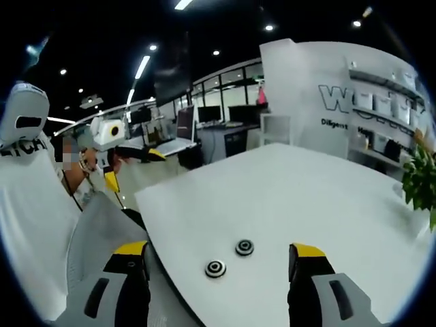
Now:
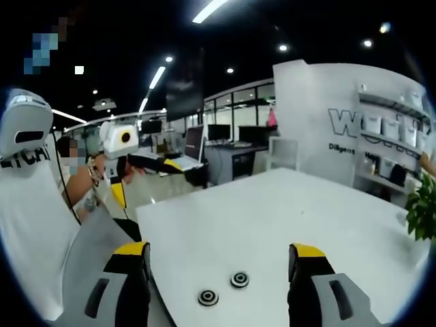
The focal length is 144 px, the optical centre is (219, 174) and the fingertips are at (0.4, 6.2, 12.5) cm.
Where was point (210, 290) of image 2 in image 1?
[217, 261]
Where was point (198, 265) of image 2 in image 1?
[201, 237]
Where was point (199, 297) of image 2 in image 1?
[206, 268]
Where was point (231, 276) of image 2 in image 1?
[236, 244]
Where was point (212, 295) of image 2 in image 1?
[219, 266]
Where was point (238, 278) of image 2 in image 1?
[243, 246]
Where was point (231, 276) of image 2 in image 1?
[235, 244]
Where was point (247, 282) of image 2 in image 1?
[252, 249]
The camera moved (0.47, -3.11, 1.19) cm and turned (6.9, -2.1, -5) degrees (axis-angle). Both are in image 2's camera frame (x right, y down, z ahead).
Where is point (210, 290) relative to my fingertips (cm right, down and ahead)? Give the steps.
In image 1: (217, 261)
Lens distortion: too large to triangulate
Depth ≈ 23.1 cm
Right of the camera ≈ -1.8 cm
Down from the camera ≈ 24.4 cm
Offset = (right, down, depth) - fingertips = (-1.8, 24.4, 23.1) - (0.4, 6.2, 12.5) = (-2.2, 18.2, 10.6) cm
Between the fingers? no
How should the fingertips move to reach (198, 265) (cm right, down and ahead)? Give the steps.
In image 1: (201, 237)
Lens distortion: too large to triangulate
Depth ≈ 32.0 cm
Right of the camera ≈ -5.5 cm
Down from the camera ≈ 23.7 cm
Offset = (right, down, depth) - fingertips = (-5.5, 23.7, 32.0) - (0.4, 6.2, 12.5) = (-5.9, 17.5, 19.5) cm
Between the fingers? no
